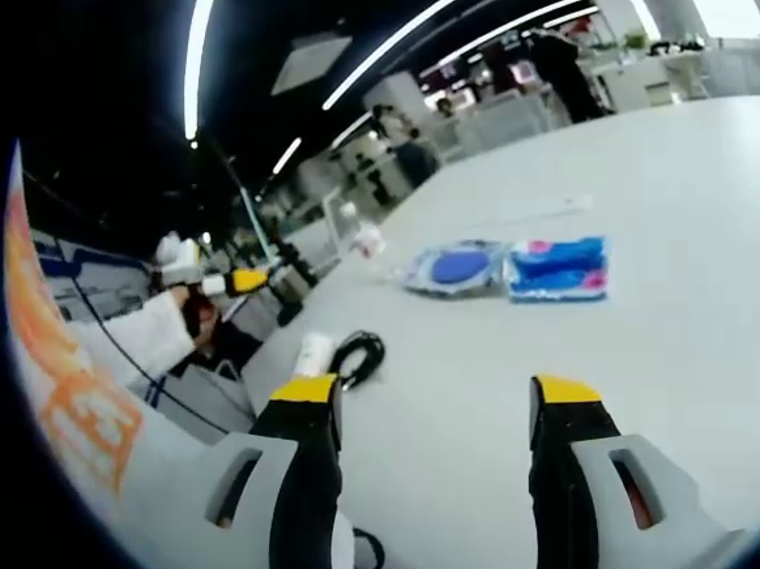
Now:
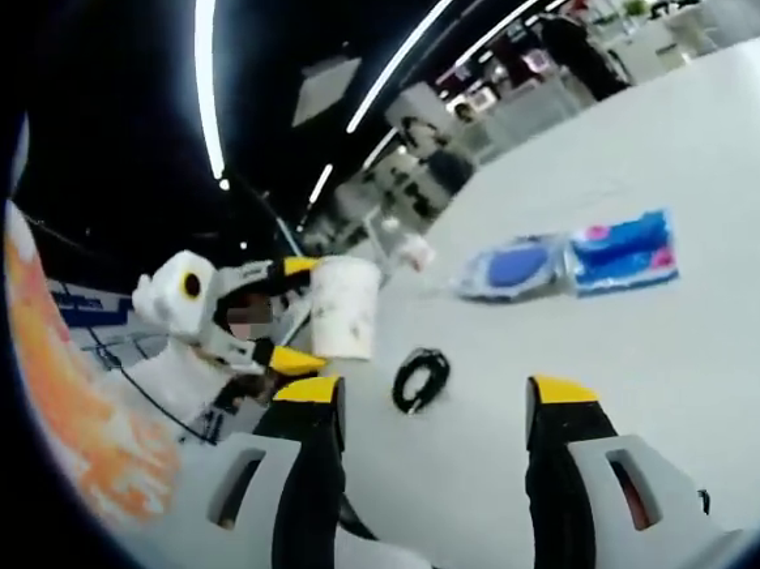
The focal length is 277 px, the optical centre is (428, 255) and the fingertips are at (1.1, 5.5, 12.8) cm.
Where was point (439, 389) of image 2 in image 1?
[373, 370]
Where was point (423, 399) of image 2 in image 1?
[358, 378]
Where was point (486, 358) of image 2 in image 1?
[420, 347]
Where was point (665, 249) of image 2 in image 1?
[598, 272]
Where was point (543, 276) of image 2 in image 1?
[481, 279]
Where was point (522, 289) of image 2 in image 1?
[461, 288]
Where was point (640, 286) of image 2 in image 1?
[570, 301]
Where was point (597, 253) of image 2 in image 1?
[534, 266]
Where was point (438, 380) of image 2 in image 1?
[373, 362]
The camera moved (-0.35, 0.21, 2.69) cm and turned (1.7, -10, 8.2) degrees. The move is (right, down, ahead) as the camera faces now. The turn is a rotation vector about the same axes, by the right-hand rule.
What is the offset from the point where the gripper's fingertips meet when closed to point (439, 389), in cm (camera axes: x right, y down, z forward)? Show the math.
In image 1: (373, 370)
Lens distortion: small
Without the rotation = (373, 370) rotated by (-1.7, 10, -8.2) degrees = (439, 381)
Shift in y = 381 - 389 = -8 px, too small to triangulate
Depth ≈ 32.7 cm
Right of the camera ≈ 1.3 cm
Down from the camera ≈ 17.3 cm
Offset = (right, down, depth) - fingertips = (1.3, 17.3, 32.7) - (1.1, 5.5, 12.8) = (0.2, 11.8, 19.9) cm
Would the fingertips close on that exact spot? no
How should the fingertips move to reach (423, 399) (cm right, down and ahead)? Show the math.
In image 1: (358, 378)
Lens distortion: small
Without the rotation = (358, 378) rotated by (-1.7, 10, -8.2) degrees = (425, 390)
Shift in y = 390 - 399 = -9 px, too small to triangulate
Depth ≈ 32.1 cm
Right of the camera ≈ -0.7 cm
Down from the camera ≈ 18.6 cm
Offset = (right, down, depth) - fingertips = (-0.7, 18.6, 32.1) - (1.1, 5.5, 12.8) = (-1.8, 13.1, 19.3) cm
Would the fingertips close on that exact spot? no
